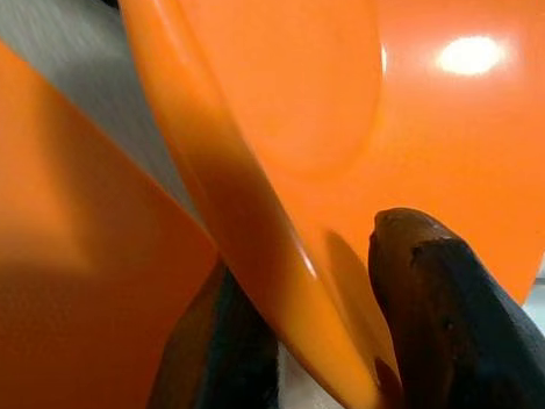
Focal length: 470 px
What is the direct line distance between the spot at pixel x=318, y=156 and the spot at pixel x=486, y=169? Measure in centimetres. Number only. 7.2
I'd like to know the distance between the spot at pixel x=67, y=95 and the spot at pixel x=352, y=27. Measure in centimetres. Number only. 12.1
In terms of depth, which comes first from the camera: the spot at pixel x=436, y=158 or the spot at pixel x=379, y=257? spot at pixel x=379, y=257
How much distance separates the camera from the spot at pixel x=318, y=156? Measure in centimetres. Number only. 13.6
